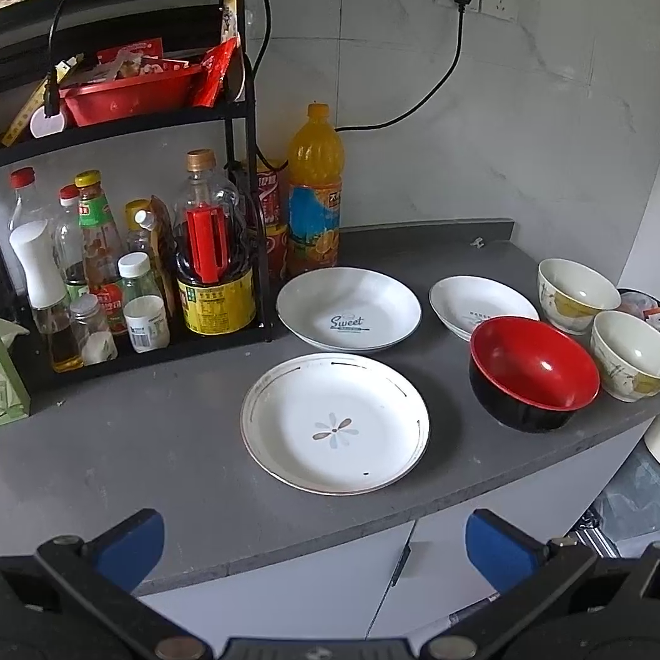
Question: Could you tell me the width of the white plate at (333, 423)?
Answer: 19.3 centimeters

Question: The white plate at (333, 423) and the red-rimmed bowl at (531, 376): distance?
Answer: 26.5 centimeters

